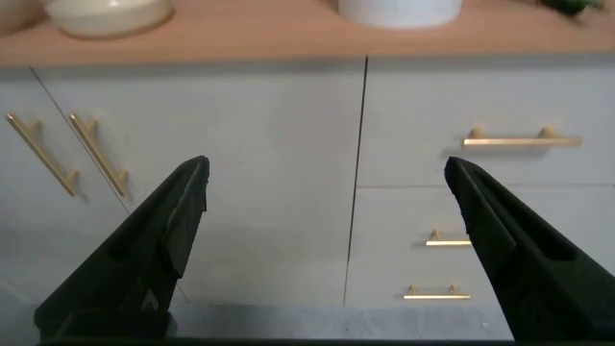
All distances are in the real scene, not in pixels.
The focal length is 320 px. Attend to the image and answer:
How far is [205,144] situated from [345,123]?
0.561 ft

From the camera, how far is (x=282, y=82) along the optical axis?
32.0cm

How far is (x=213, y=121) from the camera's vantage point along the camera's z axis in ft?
1.172

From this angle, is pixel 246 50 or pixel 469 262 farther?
pixel 469 262

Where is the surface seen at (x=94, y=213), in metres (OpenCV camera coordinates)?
(-0.333, 0.064, 0.489)

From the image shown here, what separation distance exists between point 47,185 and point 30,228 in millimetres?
144

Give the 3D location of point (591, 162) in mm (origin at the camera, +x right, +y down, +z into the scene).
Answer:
(360, -13, 393)

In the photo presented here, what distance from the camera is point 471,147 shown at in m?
0.381

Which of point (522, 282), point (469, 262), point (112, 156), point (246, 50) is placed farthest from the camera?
point (469, 262)

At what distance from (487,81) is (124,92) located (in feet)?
1.247

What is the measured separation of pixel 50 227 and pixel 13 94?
0.274 meters

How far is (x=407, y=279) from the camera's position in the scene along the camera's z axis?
60.5cm

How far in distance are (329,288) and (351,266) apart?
0.320 feet

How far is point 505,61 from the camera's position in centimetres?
30.2

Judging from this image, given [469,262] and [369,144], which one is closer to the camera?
[369,144]

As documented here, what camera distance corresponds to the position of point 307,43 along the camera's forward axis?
28.2 centimetres

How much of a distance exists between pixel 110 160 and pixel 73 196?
0.294 ft

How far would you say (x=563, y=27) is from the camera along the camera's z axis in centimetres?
29.4

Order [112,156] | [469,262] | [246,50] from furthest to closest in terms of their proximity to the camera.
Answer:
[469,262], [112,156], [246,50]

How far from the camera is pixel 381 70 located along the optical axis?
0.309 metres

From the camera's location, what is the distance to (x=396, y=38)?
0.920 ft

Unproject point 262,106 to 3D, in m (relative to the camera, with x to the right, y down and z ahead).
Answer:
(-0.048, -0.072, 0.341)

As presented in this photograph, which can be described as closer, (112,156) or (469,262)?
(112,156)
